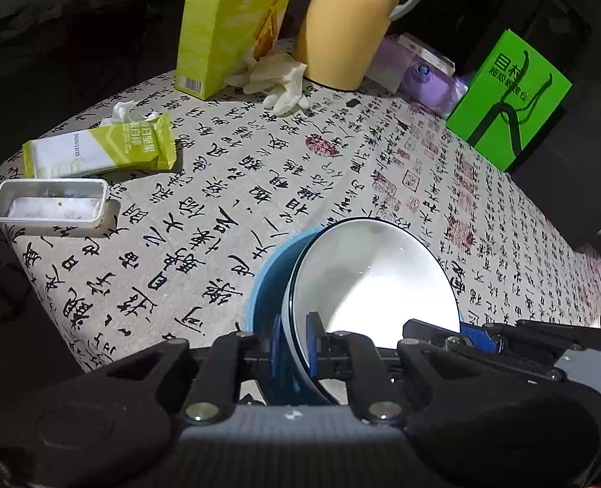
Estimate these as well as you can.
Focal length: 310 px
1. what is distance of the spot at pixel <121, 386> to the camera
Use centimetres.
6.2 centimeters.
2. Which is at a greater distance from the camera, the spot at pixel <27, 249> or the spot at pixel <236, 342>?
The spot at pixel <27, 249>.
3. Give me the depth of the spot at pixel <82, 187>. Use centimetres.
22.3 centimeters.
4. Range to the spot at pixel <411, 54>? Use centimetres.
55.5 centimeters.
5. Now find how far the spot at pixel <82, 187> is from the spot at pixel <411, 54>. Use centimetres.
65.1 centimeters.
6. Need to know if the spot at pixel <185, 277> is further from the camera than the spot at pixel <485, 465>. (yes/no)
Yes.
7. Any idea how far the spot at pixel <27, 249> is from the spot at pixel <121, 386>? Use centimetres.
22.8 centimeters.
